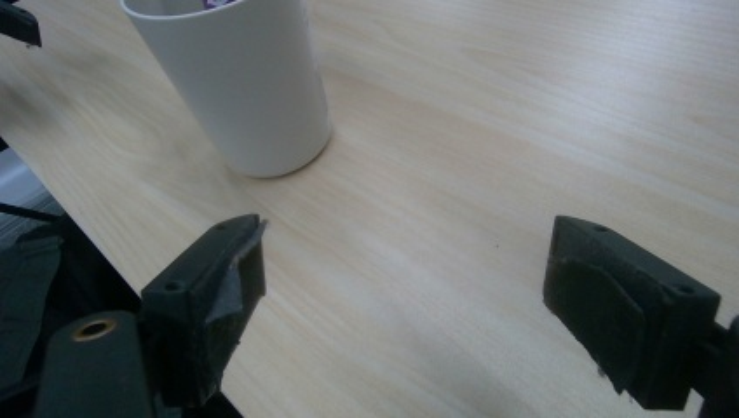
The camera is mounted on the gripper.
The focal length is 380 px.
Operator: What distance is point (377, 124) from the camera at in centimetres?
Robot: 23.7
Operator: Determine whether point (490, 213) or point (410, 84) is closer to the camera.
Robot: point (490, 213)
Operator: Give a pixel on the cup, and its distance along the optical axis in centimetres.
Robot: (239, 86), 16.7 cm
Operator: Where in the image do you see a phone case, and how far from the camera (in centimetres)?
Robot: No phone case visible.
